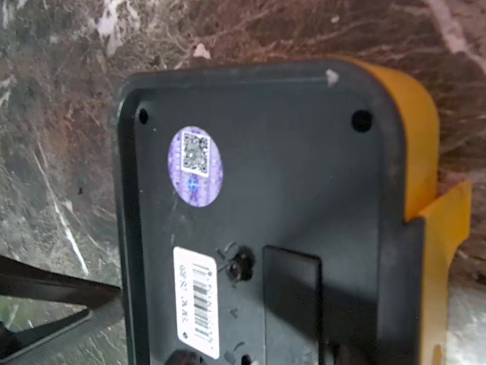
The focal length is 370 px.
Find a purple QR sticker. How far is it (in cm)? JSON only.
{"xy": [194, 162], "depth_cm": 11.0}
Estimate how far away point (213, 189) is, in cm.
10.8
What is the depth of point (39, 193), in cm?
25.4
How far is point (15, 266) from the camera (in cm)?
15.5
